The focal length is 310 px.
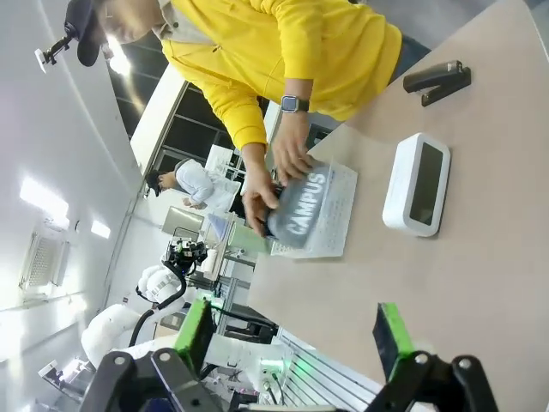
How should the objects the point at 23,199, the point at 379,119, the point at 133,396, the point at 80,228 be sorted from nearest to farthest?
the point at 133,396 → the point at 379,119 → the point at 23,199 → the point at 80,228

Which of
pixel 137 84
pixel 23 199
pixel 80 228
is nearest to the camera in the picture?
pixel 23 199

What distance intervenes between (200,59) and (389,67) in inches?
20.86

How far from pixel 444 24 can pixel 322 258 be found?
6.702ft

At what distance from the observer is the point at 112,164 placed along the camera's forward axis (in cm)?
375.2

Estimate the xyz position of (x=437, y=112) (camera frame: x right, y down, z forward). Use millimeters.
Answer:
(274, -169, 457)

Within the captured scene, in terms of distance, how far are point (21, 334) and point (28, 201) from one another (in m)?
1.279

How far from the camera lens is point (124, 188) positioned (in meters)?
4.626

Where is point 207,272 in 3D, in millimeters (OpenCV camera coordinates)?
(-567, 502, 2514)

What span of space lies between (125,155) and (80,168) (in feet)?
4.587

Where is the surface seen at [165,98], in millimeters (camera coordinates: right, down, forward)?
(-2040, -2123, 5302)

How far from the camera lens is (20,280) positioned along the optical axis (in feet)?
6.495

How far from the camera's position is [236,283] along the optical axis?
8.318 feet

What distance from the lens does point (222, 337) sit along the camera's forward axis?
1012mm

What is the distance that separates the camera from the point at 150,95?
5.153 metres

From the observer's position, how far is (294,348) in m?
0.998

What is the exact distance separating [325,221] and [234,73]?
1.682 ft

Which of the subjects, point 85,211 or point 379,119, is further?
point 85,211

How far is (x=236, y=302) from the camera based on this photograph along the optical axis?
250.7 centimetres

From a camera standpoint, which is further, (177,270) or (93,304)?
(93,304)

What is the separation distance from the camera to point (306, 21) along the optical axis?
1.927 ft

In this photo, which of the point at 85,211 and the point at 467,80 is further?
the point at 85,211

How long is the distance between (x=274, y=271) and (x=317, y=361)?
1.099 feet
